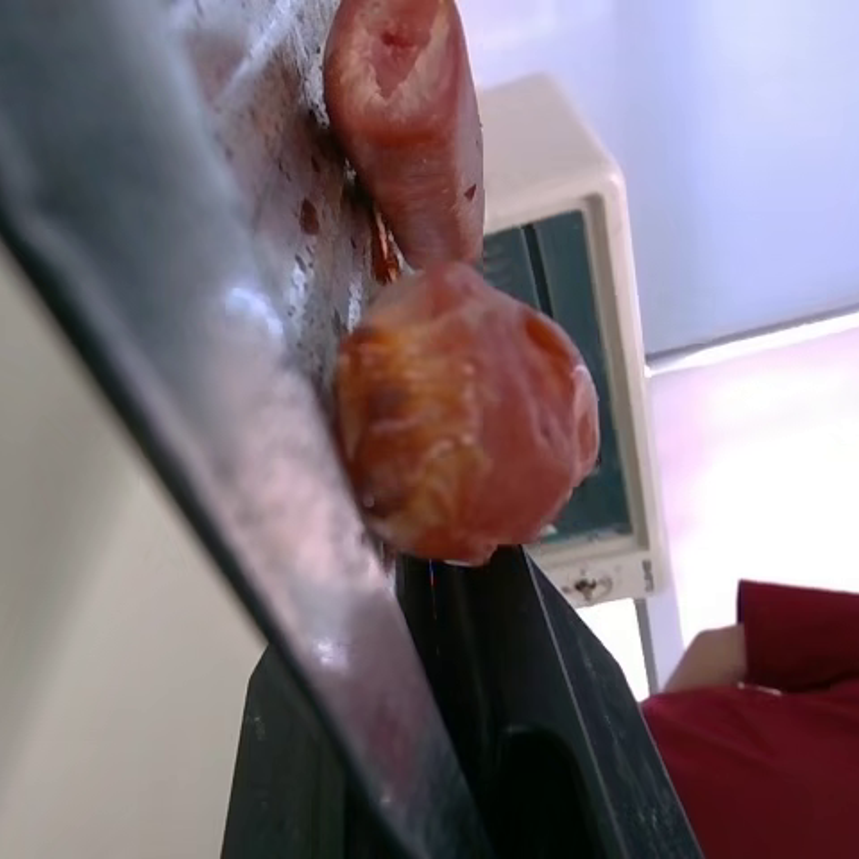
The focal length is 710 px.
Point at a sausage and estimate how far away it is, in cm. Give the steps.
Location: (482, 491)
Opposite edges: (346, 340), (565, 502)
Size in the image = sqrt((565 - 346)^2 + (502 - 340)^2) = 272 px
Real size: about 2.5 cm
Depth = focal length * real size / size in the image = 710 * 2.5 / 272 = 6.5 cm
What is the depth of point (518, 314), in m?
0.067
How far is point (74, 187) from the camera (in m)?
0.039
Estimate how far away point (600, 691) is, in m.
0.064
